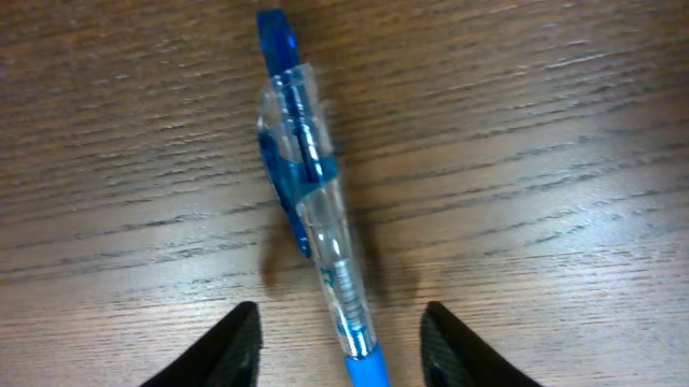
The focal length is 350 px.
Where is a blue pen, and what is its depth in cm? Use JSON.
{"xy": [295, 143], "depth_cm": 7.1}
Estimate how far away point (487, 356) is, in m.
0.064
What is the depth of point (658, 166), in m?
0.080
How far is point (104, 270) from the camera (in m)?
0.105
